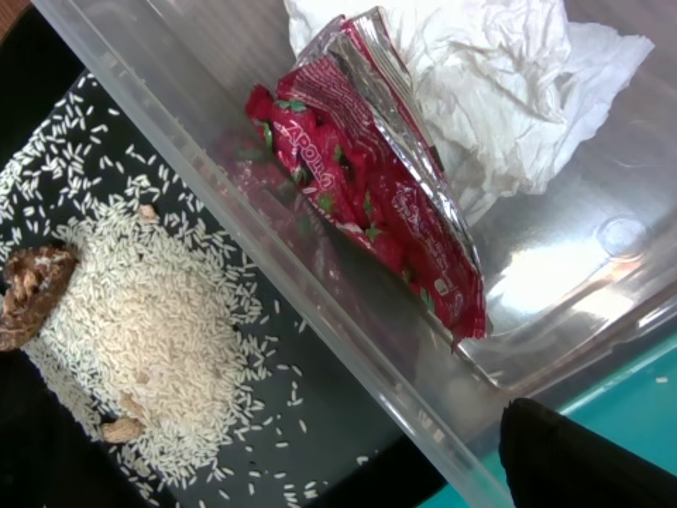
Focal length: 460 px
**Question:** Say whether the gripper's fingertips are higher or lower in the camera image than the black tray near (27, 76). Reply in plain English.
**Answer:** In the camera image, the gripper's fingertips appear lower than the black tray near (27, 76).

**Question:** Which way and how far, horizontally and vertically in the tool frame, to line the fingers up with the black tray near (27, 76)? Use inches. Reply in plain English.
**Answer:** The alignment correction needed for the black tray near (27, 76) in gripper coordinates is 5.1 in left and 2.1 in up.

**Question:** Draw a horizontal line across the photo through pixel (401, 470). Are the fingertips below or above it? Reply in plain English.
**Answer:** In the photo, the fingertips are above pixel (401, 470).

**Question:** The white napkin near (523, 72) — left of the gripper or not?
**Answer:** No

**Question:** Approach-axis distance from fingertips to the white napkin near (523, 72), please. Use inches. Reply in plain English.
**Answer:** Along where the gripper points, the separation between its tips and the white napkin near (523, 72) is 4.1 in.

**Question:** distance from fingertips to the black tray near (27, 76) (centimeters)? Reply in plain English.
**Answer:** Measured from the fingertips, the black tray near (27, 76) is 22.2 cm away.

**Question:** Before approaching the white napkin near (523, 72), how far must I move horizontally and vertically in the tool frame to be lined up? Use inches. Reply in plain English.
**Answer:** To line the gripper up with the white napkin near (523, 72) in its own frame, it should move 3.4 in right and 2.3 in up.

